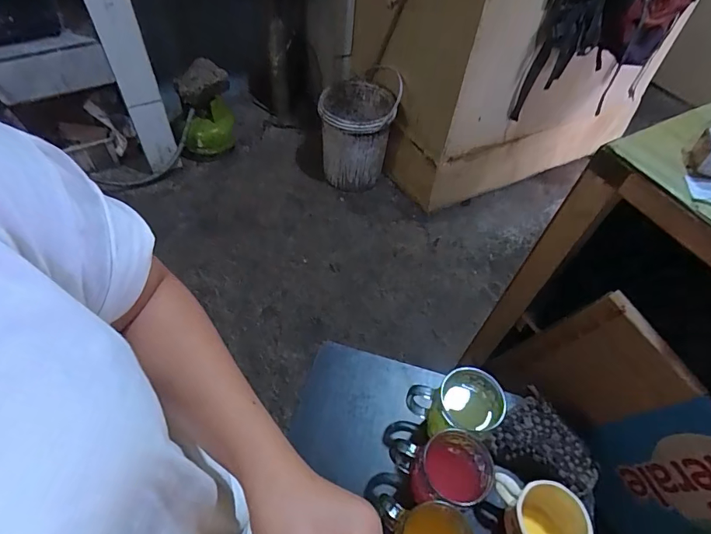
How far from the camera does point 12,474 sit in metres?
0.181

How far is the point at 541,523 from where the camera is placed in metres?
0.541

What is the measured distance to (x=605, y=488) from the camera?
639 mm

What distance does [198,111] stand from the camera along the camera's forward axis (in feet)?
5.197

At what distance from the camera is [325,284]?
1539 millimetres

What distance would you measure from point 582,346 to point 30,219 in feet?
2.049

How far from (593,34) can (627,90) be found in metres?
0.310

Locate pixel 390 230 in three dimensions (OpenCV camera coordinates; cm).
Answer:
(14.0, -14.9, 176.8)

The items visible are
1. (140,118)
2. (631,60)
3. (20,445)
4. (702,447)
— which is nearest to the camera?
(20,445)

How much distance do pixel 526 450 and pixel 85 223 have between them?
21.95 inches

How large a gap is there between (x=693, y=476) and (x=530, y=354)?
0.238 metres

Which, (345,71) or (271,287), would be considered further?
(345,71)

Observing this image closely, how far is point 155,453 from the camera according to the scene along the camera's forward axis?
244mm

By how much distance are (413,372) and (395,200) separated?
1.256m

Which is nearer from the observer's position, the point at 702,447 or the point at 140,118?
the point at 702,447

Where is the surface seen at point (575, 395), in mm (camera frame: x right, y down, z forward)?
(317, 184, 648)

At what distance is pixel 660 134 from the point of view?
55.7 cm

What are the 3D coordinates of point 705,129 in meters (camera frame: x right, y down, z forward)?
(0.399, -0.158, 0.507)

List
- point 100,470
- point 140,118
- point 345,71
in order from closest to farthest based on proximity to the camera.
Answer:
point 100,470
point 140,118
point 345,71

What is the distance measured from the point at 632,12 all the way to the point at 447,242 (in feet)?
3.106

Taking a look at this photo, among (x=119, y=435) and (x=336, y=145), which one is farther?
(x=336, y=145)

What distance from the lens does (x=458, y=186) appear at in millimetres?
1719

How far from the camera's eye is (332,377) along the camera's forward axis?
0.647 metres
